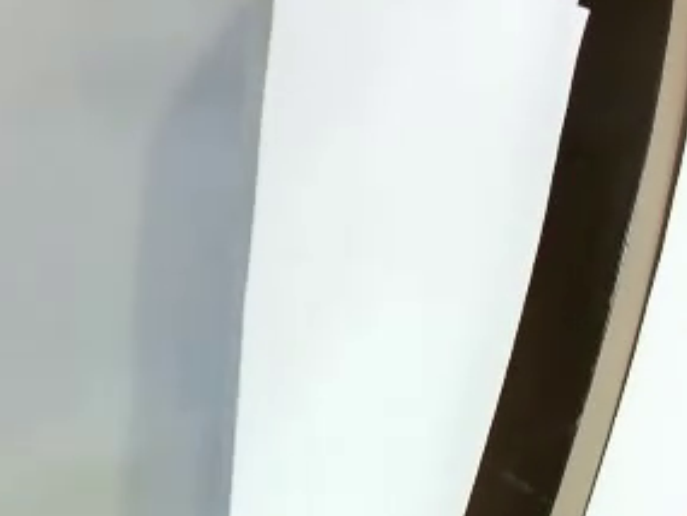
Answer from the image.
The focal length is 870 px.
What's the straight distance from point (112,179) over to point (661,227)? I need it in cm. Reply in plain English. That's roughly 27.0 centimeters.
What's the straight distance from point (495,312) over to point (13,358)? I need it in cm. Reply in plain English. That's roughly 15.9 centimeters.
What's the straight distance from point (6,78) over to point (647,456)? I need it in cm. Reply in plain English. That's roughly 39.0 centimeters.
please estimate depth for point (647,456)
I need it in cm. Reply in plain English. That's 43.5 centimeters.
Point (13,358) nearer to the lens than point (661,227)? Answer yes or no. Yes
